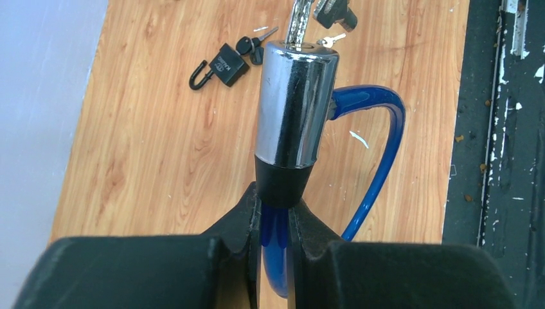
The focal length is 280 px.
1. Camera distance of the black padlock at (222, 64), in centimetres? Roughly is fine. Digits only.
45
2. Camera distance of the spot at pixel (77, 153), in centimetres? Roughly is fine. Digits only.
59
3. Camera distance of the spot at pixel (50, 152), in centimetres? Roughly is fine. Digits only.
56
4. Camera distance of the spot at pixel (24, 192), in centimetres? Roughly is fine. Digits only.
53
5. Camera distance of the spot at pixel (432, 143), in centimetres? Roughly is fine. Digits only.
34
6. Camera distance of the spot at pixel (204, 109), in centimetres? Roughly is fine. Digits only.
48
